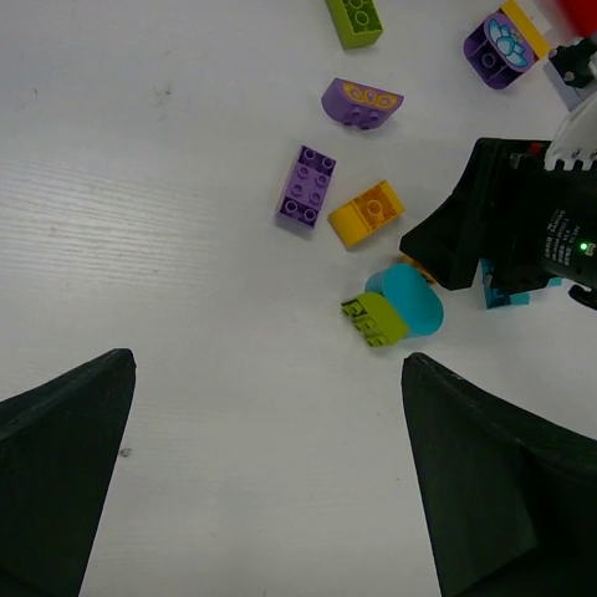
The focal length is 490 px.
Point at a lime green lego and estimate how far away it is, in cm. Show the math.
Position in the image: (374, 317)
Edges: (358, 296), (394, 344)
Apparent span = √((394 - 358)² + (344 - 296)²) = 60 px
Physical span ≈ 4.5 cm
Depth = focal length · physical span / apparent span = 490 · 4.5 / 60 = 36.8 cm
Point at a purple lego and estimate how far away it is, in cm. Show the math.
Position in the image: (355, 105)
Edges: (322, 97), (391, 115)
Apparent span = √((391 - 322)² + (115 - 97)²) = 71 px
Physical span ≈ 5.9 cm
Depth = focal length · physical span / apparent span = 490 · 5.9 / 71 = 40.7 cm
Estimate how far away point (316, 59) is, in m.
0.424
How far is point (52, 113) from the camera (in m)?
0.353
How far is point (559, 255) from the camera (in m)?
0.285
